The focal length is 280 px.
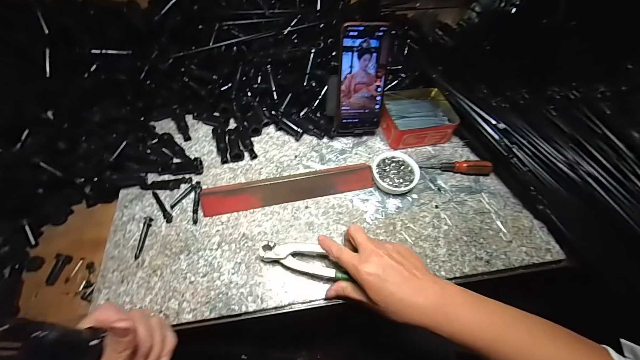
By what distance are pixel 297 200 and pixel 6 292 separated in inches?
15.43

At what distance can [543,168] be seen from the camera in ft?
1.34

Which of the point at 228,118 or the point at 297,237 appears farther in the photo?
the point at 228,118

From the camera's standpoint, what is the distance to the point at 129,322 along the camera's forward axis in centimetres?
20.6

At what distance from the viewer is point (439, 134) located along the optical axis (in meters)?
0.49

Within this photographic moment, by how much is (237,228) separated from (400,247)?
224 millimetres

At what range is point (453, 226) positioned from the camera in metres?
0.42

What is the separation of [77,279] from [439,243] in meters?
0.50

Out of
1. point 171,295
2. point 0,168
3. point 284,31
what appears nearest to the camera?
point 171,295

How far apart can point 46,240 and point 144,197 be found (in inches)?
5.76

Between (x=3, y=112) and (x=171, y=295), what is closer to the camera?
(x=171, y=295)

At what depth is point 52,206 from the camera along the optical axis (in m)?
0.41

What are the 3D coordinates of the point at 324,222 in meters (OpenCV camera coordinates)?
(0.007, 0.063, 0.408)

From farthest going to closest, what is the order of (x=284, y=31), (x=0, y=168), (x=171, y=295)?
(x=284, y=31)
(x=0, y=168)
(x=171, y=295)

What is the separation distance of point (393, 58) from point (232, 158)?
1.288ft

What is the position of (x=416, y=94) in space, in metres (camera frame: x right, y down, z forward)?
(0.188, -0.167, 0.538)

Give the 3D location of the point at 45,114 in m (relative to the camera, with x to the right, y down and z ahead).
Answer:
(-0.406, -0.096, 0.408)

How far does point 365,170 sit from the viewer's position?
17.36 inches

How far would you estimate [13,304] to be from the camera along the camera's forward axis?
353 millimetres

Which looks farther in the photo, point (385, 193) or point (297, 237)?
point (385, 193)

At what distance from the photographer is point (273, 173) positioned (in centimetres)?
45.2

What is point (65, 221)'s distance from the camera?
0.42 meters

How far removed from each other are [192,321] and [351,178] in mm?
287
